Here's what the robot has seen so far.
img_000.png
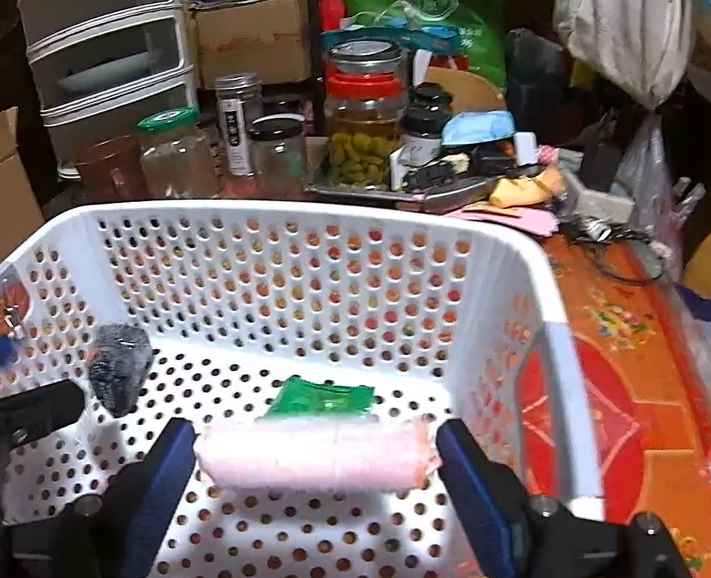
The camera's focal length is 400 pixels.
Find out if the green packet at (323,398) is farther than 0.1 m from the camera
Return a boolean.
true

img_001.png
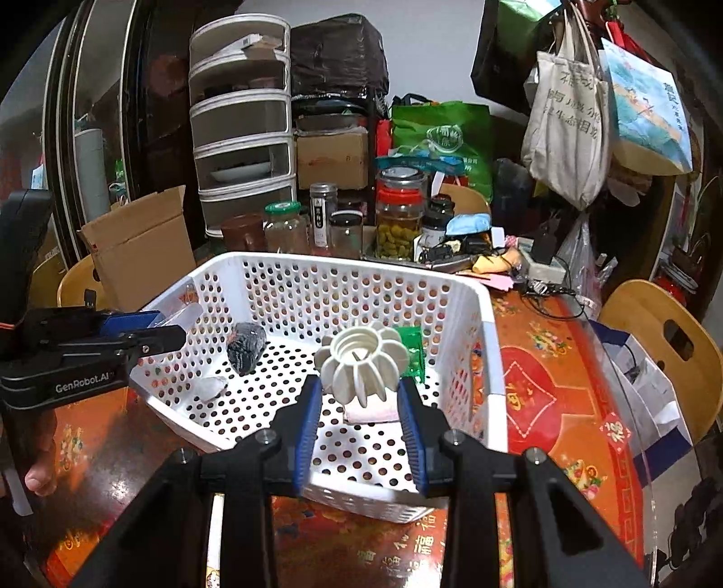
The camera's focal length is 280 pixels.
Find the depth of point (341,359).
0.12 m

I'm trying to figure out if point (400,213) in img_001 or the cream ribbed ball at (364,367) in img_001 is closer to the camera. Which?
the cream ribbed ball at (364,367) in img_001

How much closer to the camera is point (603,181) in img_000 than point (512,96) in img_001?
0.10 m

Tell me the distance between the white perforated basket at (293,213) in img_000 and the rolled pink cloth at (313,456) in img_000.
0.14 m

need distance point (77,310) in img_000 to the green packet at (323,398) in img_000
0.19 m

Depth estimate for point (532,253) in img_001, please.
0.51 m

